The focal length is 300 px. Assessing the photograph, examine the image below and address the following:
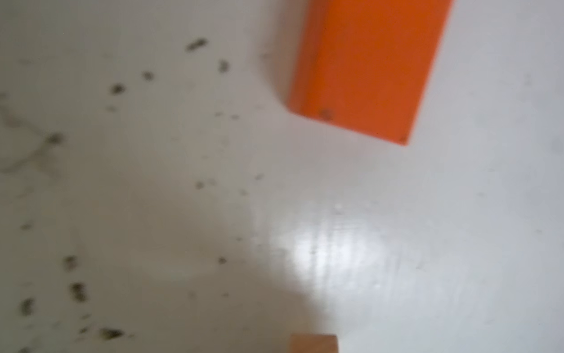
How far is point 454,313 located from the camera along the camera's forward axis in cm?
11.4

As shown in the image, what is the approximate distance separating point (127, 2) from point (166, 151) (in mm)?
27

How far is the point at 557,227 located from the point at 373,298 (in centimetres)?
9.1

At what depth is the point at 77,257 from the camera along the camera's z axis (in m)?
0.07

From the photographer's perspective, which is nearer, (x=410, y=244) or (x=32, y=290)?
(x=32, y=290)

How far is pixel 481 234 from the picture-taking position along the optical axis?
0.11 metres

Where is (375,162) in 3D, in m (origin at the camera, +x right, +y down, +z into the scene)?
(0.027, -0.003, 0.086)

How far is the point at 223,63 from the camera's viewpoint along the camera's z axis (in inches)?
2.85

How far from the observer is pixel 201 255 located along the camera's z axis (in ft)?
0.27

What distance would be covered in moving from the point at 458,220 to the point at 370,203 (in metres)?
0.04

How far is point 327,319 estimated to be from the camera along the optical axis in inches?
3.79

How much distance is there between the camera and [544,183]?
0.355 feet

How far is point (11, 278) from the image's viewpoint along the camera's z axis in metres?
0.07

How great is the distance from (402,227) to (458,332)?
0.211ft

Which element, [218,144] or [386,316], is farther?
[386,316]

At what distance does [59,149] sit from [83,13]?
25 millimetres

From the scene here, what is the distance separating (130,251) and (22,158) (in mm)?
27

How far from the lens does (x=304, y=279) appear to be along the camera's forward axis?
0.09 metres

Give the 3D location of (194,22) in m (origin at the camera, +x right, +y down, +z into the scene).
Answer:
(-0.018, -0.030, 0.069)

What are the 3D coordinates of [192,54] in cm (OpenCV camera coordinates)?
(-1.9, -2.4, 7.0)

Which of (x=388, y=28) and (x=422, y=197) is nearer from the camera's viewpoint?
(x=388, y=28)
